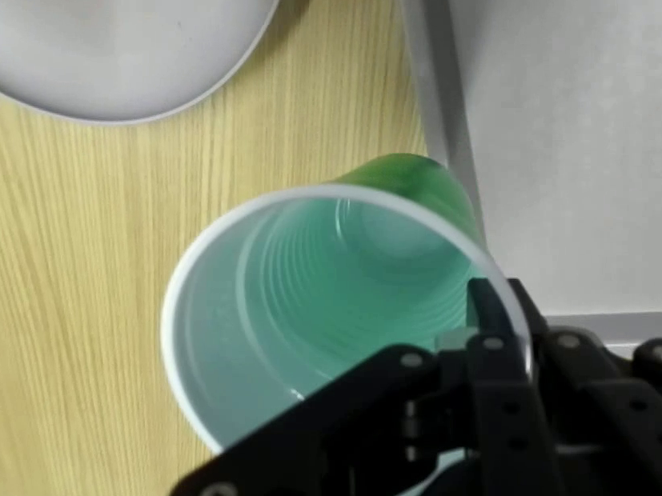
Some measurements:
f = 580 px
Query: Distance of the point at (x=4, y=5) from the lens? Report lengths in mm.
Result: Roughly 336 millimetres
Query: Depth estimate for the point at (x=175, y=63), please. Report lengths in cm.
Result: Roughly 32.2 centimetres
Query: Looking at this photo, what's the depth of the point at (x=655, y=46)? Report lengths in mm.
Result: Roughly 251 millimetres
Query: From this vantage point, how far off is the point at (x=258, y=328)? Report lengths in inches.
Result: Roughly 7.5 inches
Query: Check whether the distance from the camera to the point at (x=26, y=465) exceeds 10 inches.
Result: Yes
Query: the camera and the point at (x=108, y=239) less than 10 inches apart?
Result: No
